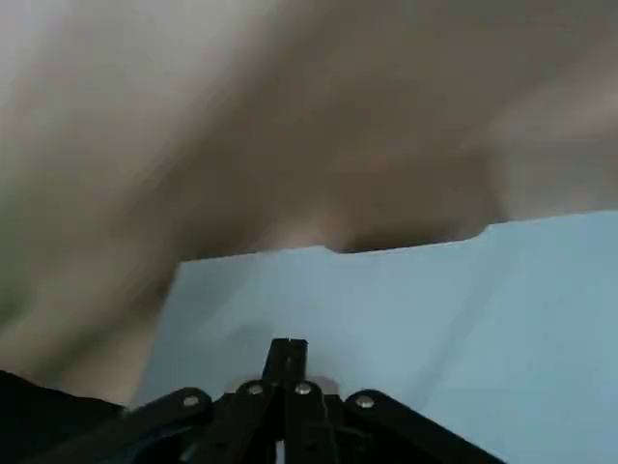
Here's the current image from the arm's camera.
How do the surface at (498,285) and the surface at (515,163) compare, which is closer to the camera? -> The surface at (498,285)
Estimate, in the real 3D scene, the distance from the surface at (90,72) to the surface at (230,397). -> About 13.8 in
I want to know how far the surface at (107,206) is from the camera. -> About 17.2 in
